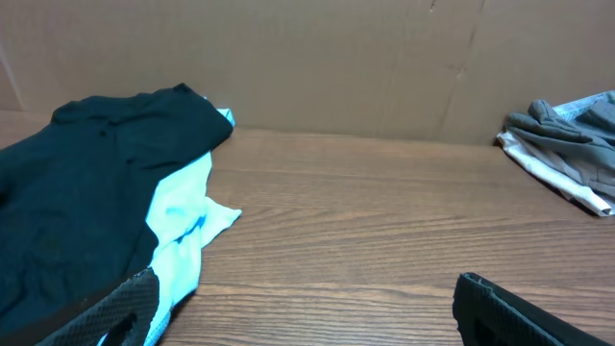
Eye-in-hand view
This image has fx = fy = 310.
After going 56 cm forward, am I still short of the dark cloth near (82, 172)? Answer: No
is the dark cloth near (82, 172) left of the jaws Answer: Yes
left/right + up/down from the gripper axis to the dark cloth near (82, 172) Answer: 25.7 cm left, 8.1 cm down
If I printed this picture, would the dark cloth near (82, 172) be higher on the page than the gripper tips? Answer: Yes
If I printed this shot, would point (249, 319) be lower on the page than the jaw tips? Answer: Yes
